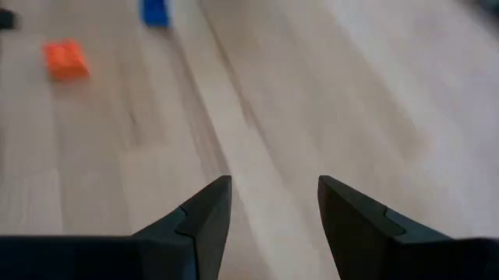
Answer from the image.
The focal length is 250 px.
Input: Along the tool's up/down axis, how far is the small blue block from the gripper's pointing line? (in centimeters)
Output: up: 9.0 cm
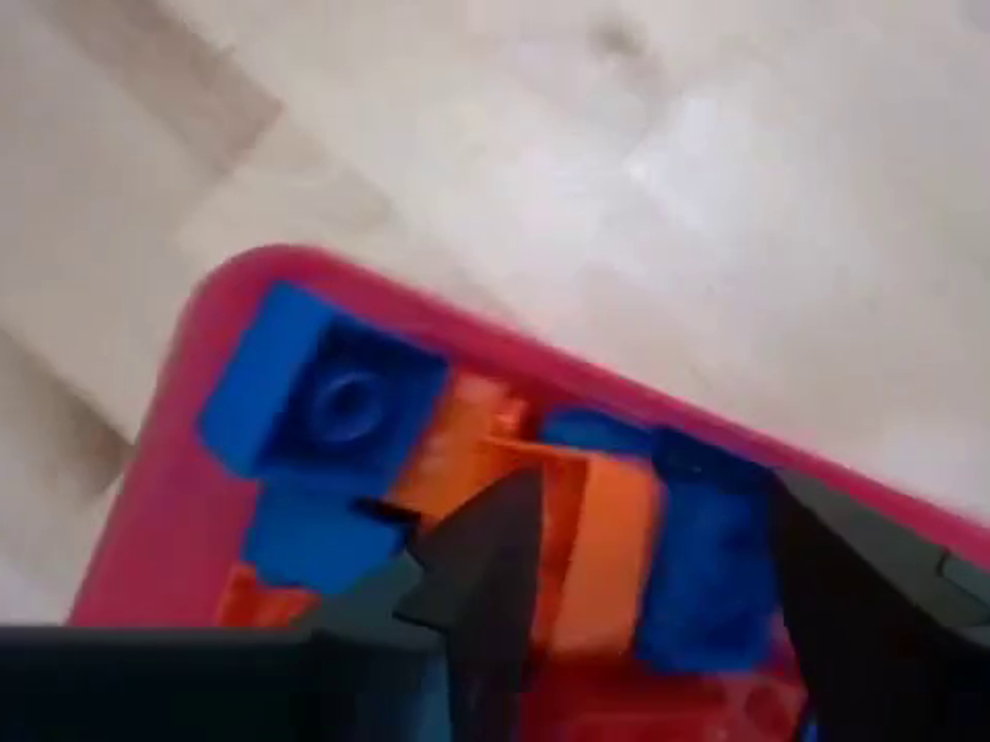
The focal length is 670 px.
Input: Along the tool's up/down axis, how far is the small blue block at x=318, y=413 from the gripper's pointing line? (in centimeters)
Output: up: 0.9 cm
